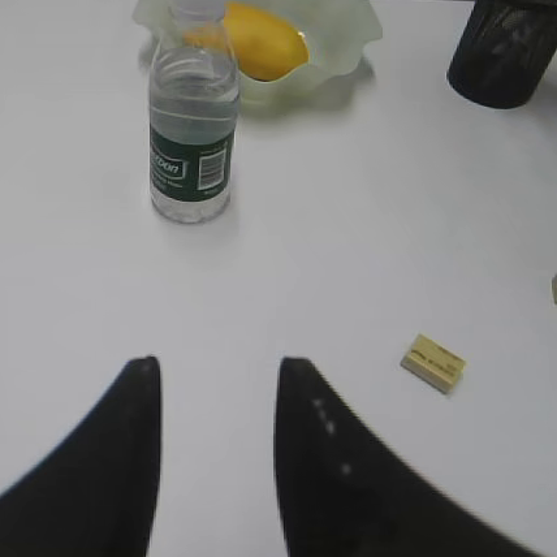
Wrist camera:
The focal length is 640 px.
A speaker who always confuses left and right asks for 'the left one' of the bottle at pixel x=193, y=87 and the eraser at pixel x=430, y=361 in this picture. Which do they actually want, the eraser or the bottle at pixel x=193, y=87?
the eraser
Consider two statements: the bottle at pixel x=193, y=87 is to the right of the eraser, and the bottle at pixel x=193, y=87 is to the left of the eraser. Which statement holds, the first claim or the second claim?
the second claim
